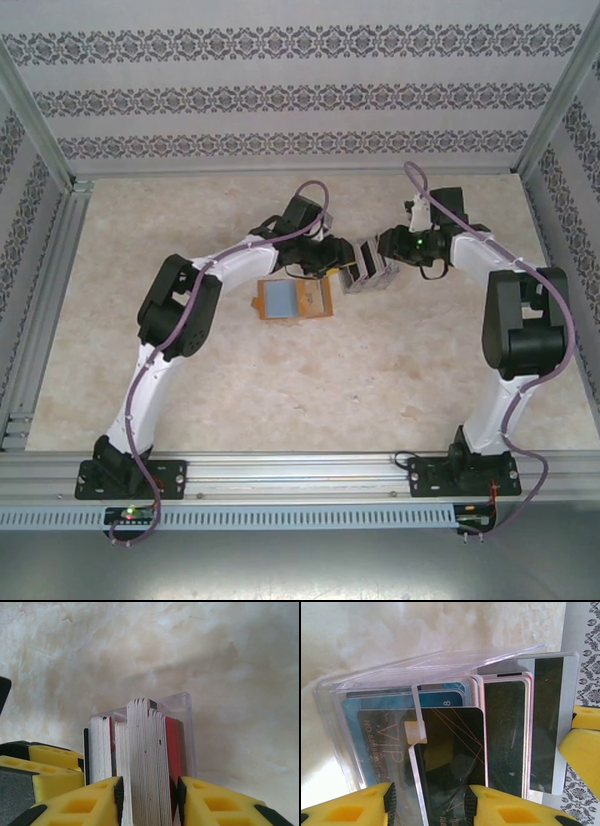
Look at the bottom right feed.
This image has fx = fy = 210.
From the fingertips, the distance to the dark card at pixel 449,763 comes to 1.7 cm.
